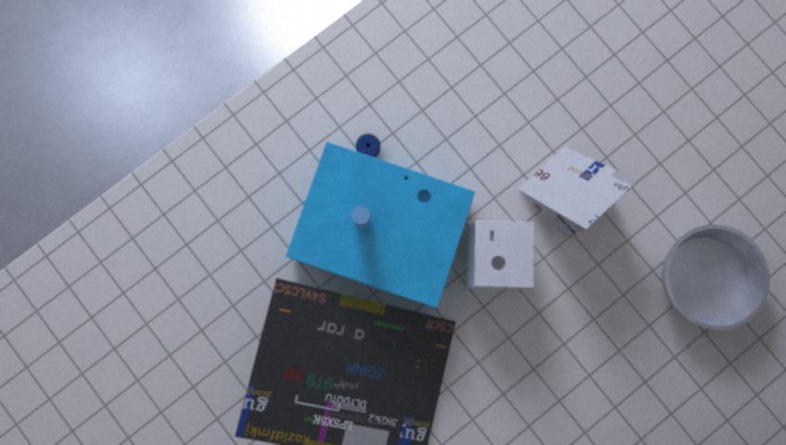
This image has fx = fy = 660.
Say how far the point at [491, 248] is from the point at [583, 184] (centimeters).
13.4 centimeters
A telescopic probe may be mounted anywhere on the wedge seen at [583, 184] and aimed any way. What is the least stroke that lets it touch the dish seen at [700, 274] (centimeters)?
8.8 centimeters
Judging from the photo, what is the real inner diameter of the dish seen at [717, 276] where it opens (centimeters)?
11.1 centimeters
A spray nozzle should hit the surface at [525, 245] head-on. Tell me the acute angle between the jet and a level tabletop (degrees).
90°
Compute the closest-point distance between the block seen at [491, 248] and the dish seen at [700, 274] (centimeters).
15.8 centimeters
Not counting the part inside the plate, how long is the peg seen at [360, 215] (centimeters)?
4.8 centimeters
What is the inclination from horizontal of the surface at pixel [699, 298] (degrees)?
0°
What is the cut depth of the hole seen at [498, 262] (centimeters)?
1.4 centimeters
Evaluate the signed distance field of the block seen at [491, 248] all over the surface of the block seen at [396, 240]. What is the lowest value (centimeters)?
0.9 centimeters
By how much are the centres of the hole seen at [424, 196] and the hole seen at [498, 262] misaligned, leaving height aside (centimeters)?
10.9 centimeters
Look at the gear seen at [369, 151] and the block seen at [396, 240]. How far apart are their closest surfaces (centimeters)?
0.7 centimeters
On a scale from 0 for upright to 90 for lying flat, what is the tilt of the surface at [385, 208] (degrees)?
90°
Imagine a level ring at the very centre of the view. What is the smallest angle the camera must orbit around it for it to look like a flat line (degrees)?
83°
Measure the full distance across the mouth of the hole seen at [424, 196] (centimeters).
1.5 centimeters
